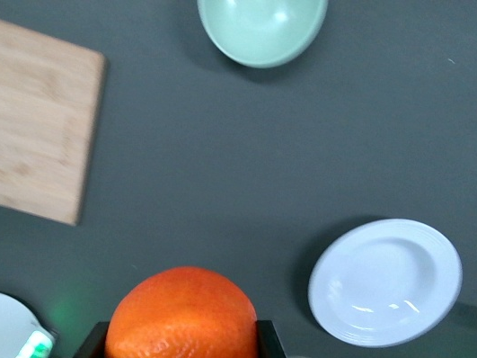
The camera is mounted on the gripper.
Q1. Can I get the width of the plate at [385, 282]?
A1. Approx. 22.5 centimetres.

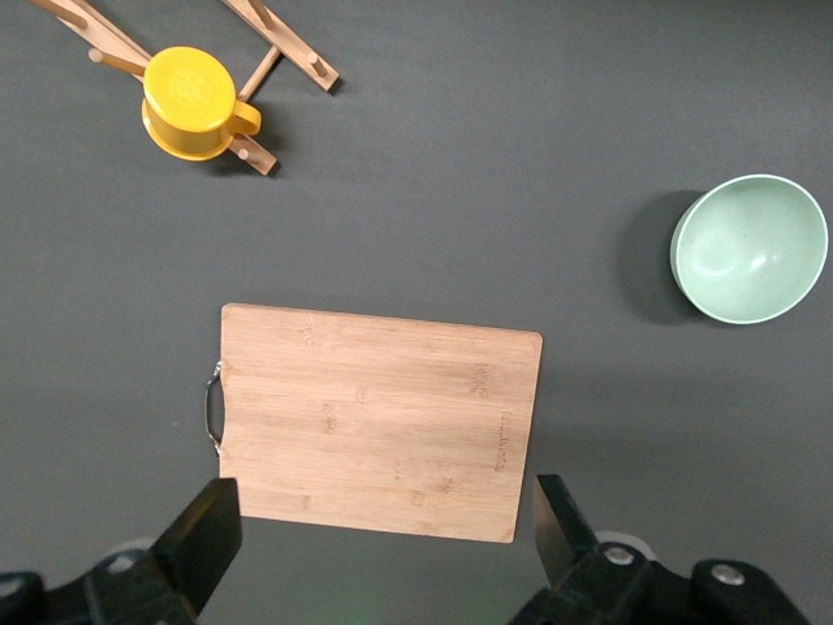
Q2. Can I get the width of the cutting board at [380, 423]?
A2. Approx. 32.3 centimetres.

